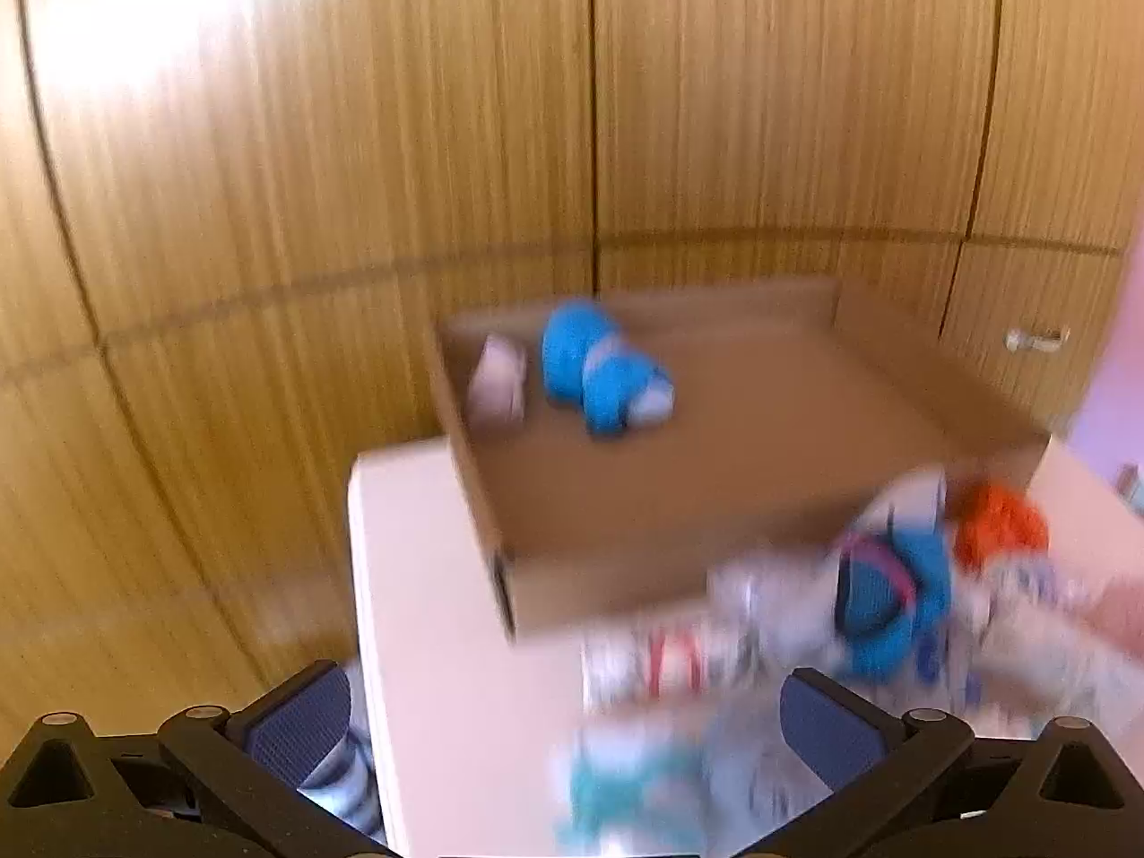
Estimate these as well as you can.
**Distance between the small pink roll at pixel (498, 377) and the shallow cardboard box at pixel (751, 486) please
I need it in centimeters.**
Around 15.9 centimeters

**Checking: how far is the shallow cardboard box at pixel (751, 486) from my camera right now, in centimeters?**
Around 34.1 centimeters

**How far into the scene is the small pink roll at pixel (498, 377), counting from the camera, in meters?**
Around 0.387 meters

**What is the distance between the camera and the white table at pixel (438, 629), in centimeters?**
Around 28.5 centimeters

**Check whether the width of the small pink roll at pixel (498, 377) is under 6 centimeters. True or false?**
True

